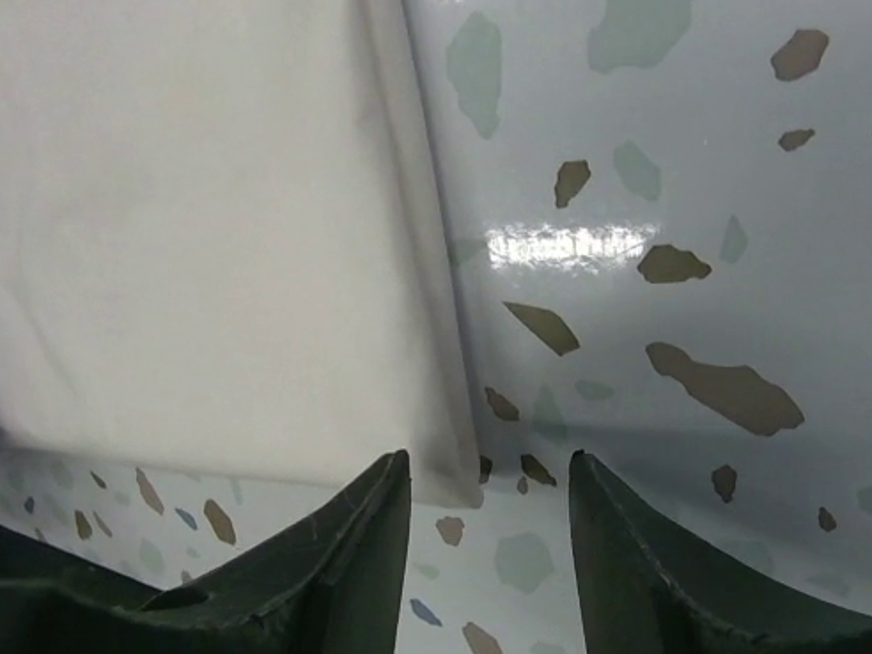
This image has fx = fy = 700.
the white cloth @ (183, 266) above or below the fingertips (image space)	Above.
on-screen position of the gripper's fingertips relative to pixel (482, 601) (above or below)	Above.
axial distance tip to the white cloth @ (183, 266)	58 mm.
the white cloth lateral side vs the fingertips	Left.
